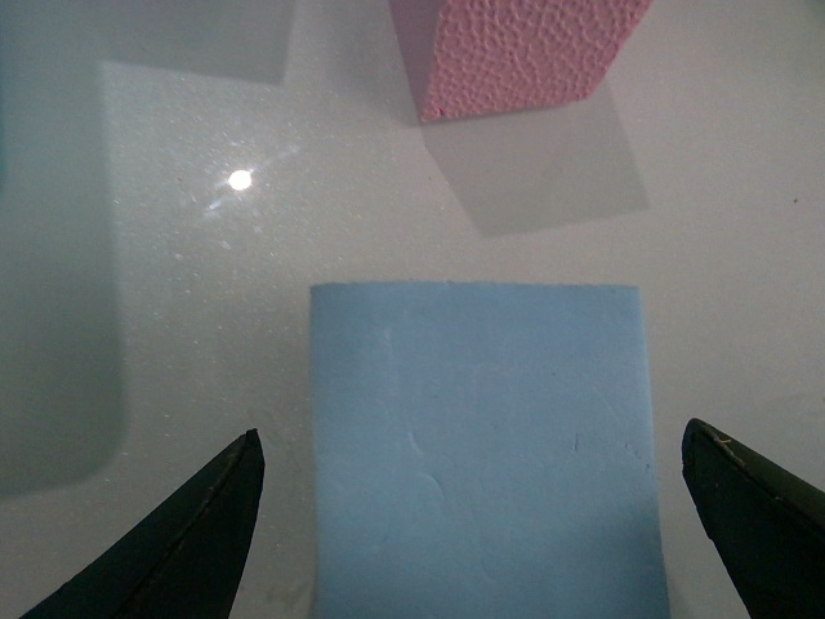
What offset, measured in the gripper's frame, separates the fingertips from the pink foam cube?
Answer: right: 1.0 cm / up: 6.1 cm / forward: 8.4 cm
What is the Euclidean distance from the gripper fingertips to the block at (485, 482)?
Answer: ~2.1 cm
